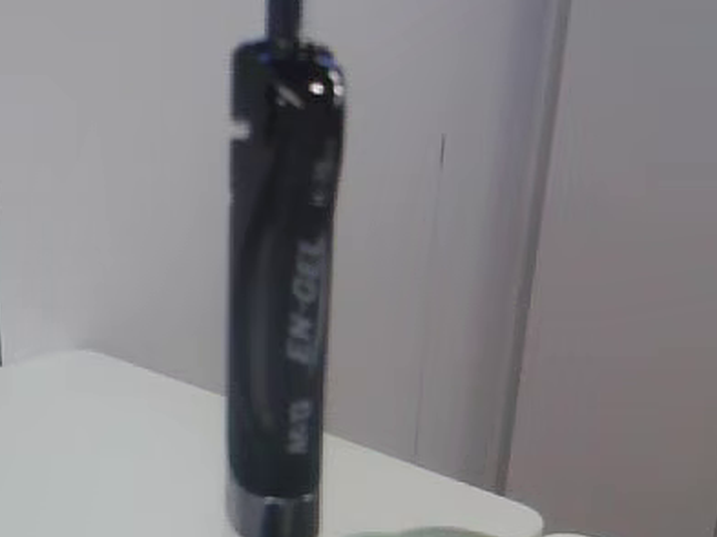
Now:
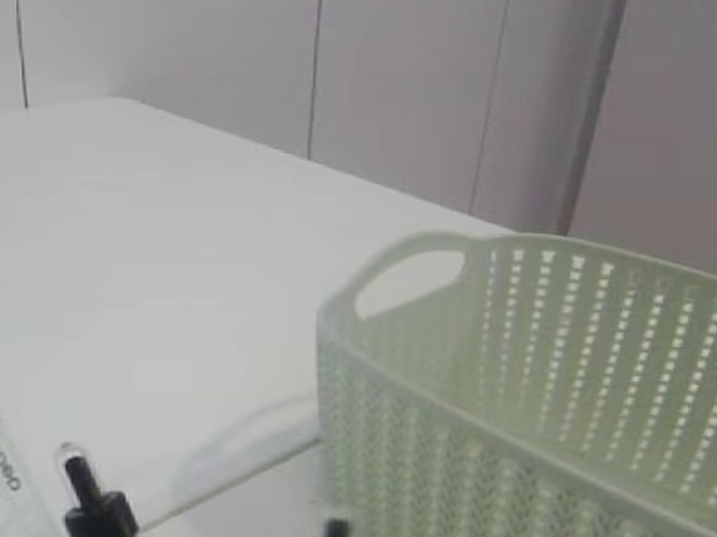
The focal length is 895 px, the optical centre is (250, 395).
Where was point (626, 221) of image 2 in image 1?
[564, 412]
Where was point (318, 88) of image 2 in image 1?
hidden
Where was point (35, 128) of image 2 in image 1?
[8, 385]
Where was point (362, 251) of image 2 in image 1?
hidden
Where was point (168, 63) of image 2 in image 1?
[129, 312]
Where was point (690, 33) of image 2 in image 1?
[599, 247]
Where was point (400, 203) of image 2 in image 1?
[341, 447]
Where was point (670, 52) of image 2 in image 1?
[584, 263]
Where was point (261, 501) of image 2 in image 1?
out of view
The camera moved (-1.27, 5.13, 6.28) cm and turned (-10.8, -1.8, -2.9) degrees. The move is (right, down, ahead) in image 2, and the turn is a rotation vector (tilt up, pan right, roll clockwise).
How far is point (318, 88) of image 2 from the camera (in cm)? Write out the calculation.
In image 1: hidden, so can't triangulate
Estimated depth ≈ 110.4 cm
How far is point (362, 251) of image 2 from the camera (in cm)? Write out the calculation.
In image 1: hidden, so can't triangulate
Estimated depth ≈ 59.6 cm
